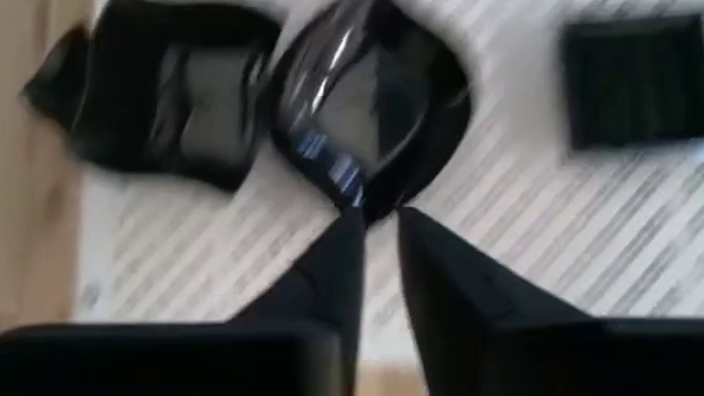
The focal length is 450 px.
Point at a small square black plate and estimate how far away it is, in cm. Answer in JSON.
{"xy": [638, 88], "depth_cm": 19.0}
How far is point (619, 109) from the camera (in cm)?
18.9
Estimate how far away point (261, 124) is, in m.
0.201
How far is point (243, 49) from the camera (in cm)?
20.9
